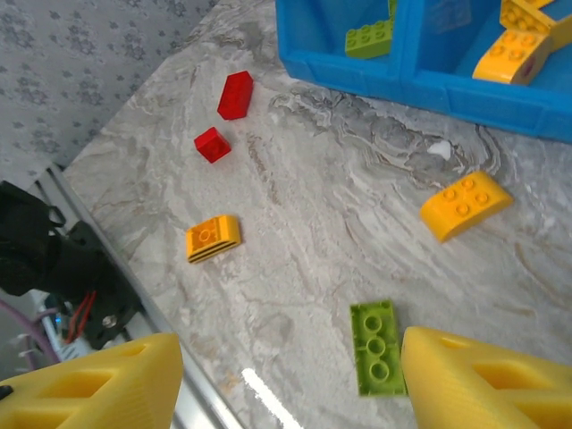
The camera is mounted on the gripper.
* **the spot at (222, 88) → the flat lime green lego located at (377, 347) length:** 16 inches.
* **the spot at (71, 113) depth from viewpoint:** 24 inches.
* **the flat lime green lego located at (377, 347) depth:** 10 inches.
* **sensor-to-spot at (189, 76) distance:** 22 inches.
